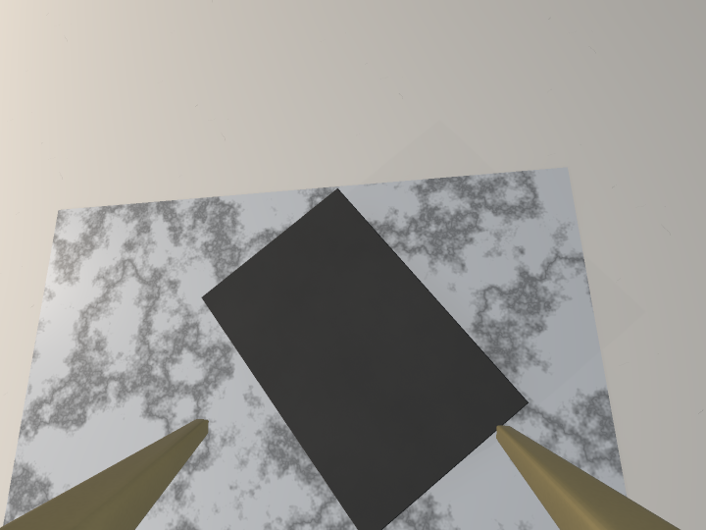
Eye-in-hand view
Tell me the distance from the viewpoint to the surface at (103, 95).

roughly 0.454 m

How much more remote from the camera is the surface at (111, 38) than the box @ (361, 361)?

roughly 0.200 m

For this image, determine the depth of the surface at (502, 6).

roughly 0.409 m

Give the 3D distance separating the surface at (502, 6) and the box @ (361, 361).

roughly 0.399 m

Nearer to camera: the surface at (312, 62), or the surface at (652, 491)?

the surface at (652, 491)

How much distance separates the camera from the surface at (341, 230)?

roughly 0.300 m

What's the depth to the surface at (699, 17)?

roughly 0.376 m

